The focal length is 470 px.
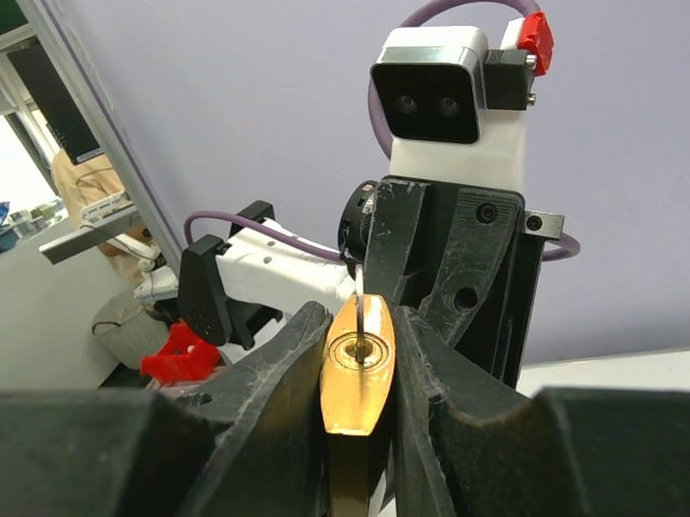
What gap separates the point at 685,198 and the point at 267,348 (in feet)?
2.315

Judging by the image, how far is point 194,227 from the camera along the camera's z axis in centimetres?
78.5

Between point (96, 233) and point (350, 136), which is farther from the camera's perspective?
point (96, 233)

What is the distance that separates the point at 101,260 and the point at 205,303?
2598 mm

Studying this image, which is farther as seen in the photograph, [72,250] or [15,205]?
[15,205]

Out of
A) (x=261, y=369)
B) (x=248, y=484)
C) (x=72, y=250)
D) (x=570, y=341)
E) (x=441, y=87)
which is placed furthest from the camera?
(x=72, y=250)

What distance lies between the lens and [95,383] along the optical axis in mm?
2503

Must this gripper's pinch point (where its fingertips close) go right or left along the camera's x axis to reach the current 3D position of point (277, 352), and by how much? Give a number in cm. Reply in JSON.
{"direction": "left", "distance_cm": 1.9}

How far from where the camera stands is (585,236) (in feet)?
2.190

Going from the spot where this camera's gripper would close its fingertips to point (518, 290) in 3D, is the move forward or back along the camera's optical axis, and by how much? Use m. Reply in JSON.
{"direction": "forward", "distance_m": 0.036}

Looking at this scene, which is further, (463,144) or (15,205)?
(15,205)

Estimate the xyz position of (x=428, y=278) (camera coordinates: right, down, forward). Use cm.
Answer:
(3.2, 0.8, 17.8)

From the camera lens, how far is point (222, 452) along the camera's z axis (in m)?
0.049

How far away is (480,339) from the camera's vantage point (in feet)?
0.585

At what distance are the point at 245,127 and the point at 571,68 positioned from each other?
17.86 inches

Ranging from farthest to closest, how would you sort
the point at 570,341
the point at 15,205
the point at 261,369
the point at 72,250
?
the point at 15,205 > the point at 72,250 > the point at 570,341 > the point at 261,369

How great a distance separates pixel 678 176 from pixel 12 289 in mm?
2589

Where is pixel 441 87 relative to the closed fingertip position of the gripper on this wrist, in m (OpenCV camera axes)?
(0.032, -0.083, 0.026)

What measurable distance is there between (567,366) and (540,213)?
0.649m

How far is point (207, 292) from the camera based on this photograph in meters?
0.405

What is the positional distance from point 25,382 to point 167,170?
1.976 metres

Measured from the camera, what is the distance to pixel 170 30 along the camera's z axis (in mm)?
649

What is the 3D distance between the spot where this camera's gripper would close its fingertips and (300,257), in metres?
0.230

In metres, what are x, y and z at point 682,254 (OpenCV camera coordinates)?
(0.492, -0.005, 0.648)

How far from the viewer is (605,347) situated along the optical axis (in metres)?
0.754

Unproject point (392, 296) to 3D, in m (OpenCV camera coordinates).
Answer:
(0.018, 0.014, 0.173)

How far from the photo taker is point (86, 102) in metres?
0.706
